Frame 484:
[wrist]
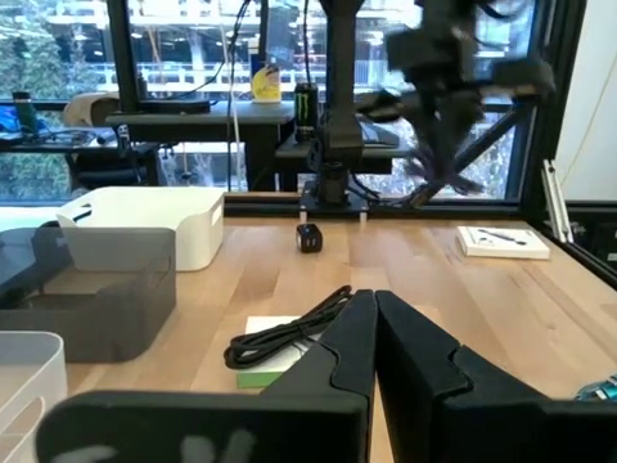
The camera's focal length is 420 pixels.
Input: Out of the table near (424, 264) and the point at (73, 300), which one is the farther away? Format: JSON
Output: {"value": "table near (424, 264)"}
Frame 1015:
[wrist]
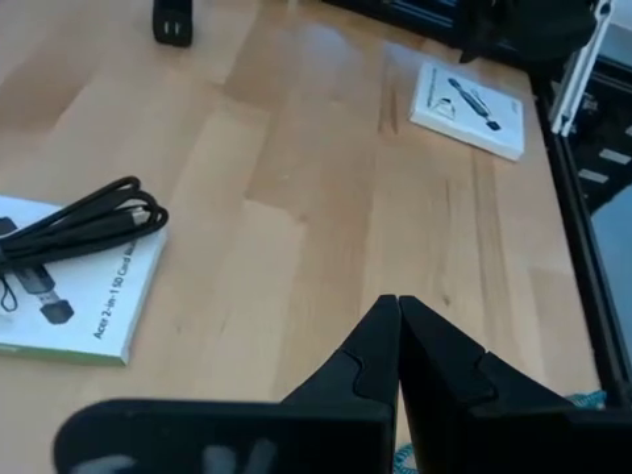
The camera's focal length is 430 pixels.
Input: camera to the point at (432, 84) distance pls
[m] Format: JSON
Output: {"value_m": 0.427}
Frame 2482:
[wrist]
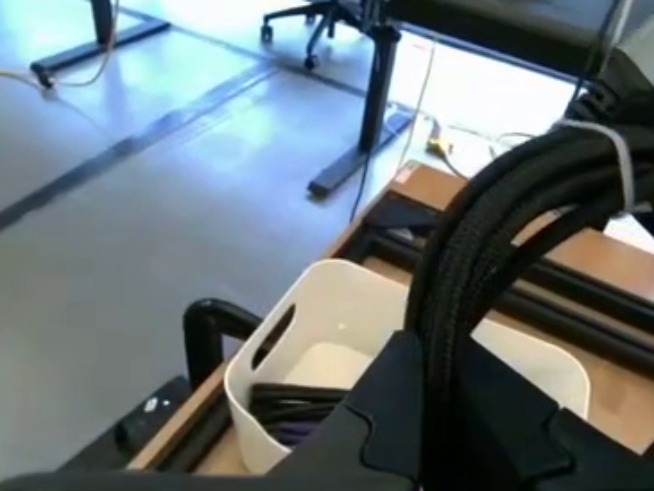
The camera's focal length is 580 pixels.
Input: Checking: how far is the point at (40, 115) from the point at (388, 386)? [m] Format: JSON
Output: {"value_m": 2.581}
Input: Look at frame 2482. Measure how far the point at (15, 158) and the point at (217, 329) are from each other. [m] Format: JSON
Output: {"value_m": 1.993}
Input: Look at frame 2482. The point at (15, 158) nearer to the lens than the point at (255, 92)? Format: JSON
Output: {"value": true}
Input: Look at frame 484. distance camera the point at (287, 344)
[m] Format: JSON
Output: {"value_m": 0.358}
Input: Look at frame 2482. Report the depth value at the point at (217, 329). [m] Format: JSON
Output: {"value_m": 0.426}
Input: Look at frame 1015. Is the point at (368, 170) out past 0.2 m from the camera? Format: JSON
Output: {"value": true}
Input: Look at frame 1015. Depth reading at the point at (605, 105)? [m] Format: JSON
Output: {"value_m": 0.536}
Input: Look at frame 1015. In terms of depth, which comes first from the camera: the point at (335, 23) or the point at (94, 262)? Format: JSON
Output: {"value": "point at (94, 262)"}
